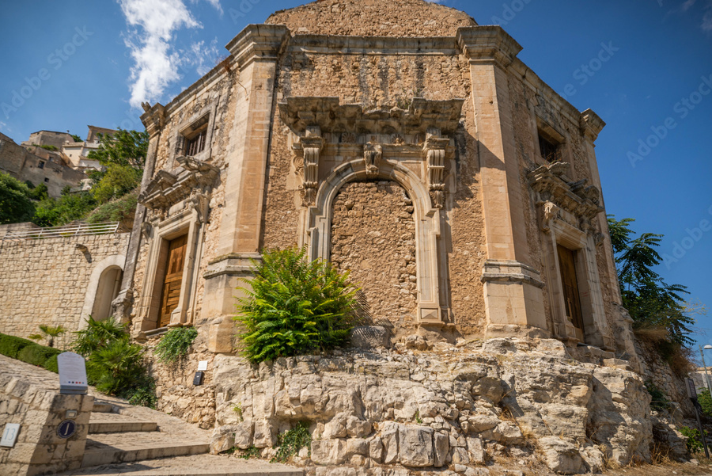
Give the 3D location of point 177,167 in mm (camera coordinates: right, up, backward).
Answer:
(-4893, 1930, -11949)

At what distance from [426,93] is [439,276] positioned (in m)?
4.40

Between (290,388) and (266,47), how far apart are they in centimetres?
805

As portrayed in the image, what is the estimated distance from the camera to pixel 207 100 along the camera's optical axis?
38.7ft

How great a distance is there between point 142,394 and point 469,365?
6.51 meters

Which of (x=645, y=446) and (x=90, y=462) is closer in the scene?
(x=90, y=462)

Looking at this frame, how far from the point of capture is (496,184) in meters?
9.39

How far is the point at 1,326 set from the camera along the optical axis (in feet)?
48.8

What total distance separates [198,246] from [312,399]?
17.0ft

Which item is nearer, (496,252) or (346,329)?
(346,329)

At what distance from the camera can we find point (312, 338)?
22.9 ft

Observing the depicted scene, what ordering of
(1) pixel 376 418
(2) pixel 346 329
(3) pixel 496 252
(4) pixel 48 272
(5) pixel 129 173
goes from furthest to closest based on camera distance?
(5) pixel 129 173 > (4) pixel 48 272 > (3) pixel 496 252 > (2) pixel 346 329 > (1) pixel 376 418

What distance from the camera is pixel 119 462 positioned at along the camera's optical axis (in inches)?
213

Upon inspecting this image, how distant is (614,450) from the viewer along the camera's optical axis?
6897mm

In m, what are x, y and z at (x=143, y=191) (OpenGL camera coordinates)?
(-5.94, 1.30, -12.18)

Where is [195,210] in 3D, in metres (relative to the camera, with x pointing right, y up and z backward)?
(-3.74, 0.65, -10.16)

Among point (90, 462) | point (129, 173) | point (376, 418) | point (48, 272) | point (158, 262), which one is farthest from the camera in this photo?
point (129, 173)

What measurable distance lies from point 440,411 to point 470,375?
0.87 m

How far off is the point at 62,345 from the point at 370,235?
11.2 m

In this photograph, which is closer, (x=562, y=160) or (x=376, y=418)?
(x=376, y=418)

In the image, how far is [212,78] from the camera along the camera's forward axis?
11817 mm

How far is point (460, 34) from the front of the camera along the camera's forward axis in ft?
34.2

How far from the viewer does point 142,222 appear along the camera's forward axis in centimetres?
1220
